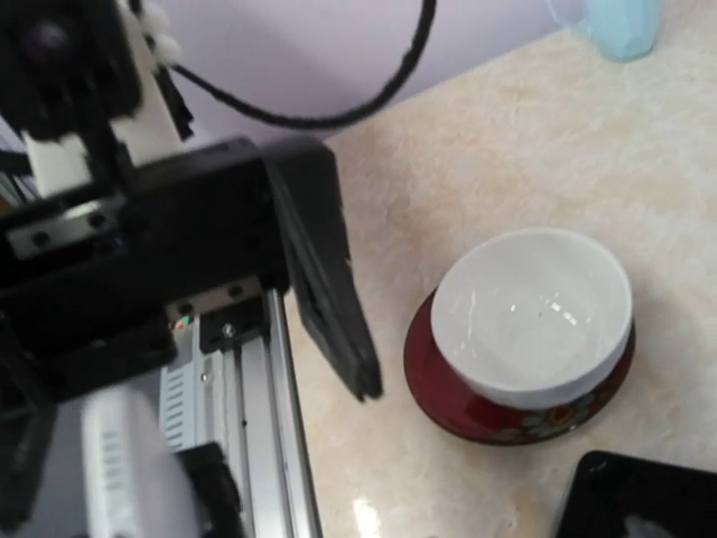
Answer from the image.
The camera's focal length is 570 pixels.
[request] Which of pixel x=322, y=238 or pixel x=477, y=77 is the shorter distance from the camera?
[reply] pixel x=322, y=238
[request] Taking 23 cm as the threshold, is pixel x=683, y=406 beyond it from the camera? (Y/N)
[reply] Y
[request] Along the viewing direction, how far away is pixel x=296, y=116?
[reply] 71.6 cm
